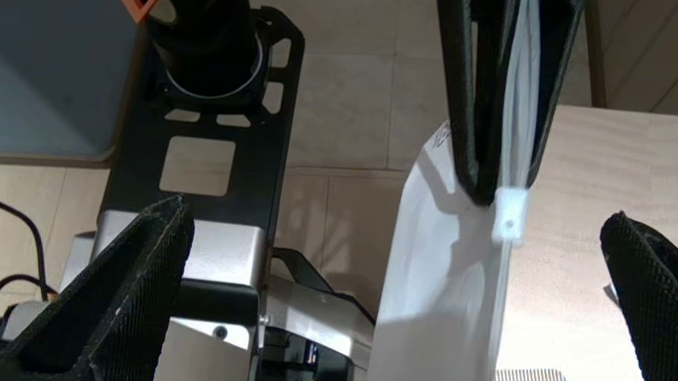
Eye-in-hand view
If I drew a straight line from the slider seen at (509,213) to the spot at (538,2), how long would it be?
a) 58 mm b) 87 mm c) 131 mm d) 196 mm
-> a
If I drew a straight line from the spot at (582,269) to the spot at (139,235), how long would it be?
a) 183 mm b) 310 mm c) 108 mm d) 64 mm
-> b
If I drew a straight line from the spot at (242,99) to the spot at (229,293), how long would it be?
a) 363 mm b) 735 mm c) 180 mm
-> c
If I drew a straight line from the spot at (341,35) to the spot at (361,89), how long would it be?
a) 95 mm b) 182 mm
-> b
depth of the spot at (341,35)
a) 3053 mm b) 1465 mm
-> b
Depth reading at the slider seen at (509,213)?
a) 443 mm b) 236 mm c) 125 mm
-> c
